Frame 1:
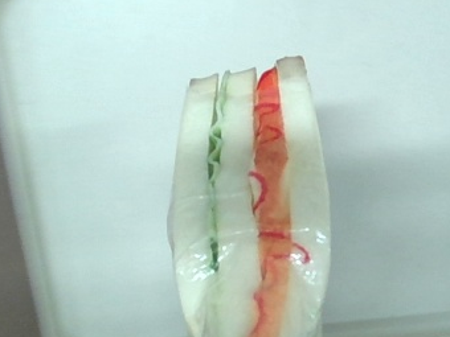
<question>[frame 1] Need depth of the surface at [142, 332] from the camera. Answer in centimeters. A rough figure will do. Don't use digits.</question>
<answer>Thirty-six centimetres.</answer>
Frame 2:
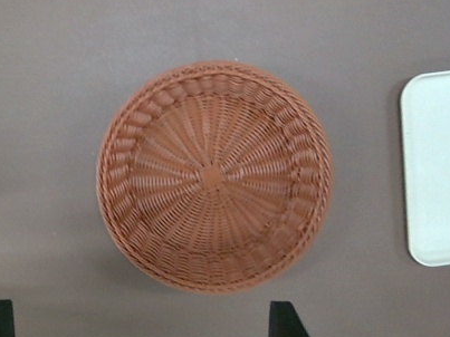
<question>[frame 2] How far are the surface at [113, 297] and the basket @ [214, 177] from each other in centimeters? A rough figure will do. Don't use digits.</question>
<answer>Twenty-three centimetres.</answer>
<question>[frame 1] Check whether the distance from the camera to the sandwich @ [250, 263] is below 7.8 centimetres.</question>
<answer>No.</answer>
